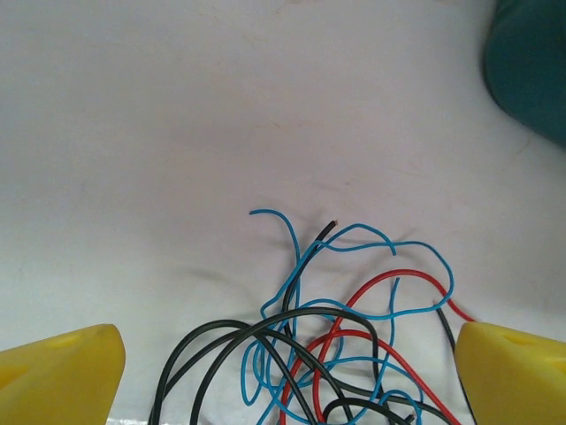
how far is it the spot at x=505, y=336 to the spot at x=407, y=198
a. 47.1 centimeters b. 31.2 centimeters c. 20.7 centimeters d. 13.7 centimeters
d. 13.7 centimeters
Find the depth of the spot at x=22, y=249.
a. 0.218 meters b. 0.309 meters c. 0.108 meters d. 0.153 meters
d. 0.153 meters
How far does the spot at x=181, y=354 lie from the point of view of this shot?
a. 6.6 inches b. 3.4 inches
a. 6.6 inches
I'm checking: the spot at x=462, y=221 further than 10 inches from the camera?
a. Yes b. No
b. No
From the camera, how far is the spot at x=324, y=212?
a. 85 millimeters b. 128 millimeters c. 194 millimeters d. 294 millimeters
c. 194 millimeters
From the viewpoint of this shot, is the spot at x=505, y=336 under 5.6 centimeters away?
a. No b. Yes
a. No
